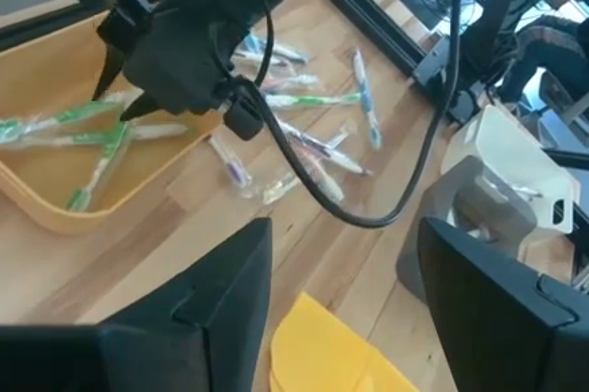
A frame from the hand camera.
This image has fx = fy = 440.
From the fingertips, the distance to the yellow tray located at (35, 80) comes to 0.360 m.
